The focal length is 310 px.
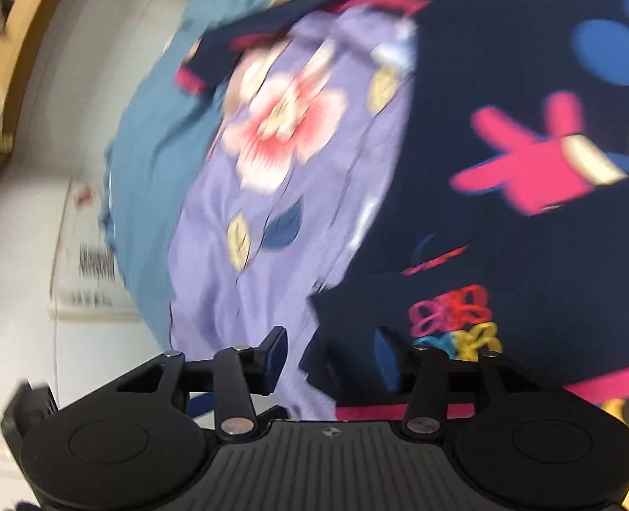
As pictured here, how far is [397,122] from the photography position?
0.230m

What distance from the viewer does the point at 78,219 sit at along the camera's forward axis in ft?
2.828

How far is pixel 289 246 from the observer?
0.968 ft

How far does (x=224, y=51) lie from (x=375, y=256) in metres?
0.397

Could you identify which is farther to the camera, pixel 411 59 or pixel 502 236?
pixel 411 59

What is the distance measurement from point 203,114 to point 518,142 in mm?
416

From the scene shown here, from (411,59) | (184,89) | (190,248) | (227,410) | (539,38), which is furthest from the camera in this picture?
(184,89)

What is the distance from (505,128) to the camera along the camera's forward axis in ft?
0.543

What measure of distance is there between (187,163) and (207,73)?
154 mm

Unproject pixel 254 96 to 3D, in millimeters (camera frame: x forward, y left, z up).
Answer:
(369, 79, 204)

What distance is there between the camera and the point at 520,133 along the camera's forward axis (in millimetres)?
158

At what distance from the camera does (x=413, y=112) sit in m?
0.217

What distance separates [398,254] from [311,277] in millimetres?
85

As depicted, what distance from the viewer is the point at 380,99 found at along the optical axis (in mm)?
246

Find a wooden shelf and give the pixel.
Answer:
(7,68)

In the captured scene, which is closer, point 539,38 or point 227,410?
point 227,410

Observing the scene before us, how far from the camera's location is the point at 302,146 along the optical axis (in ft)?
0.995

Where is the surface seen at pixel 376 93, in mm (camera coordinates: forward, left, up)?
(250, -53, 143)

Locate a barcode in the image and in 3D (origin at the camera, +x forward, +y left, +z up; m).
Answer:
(92,263), at (0.840, 0.717, -0.019)
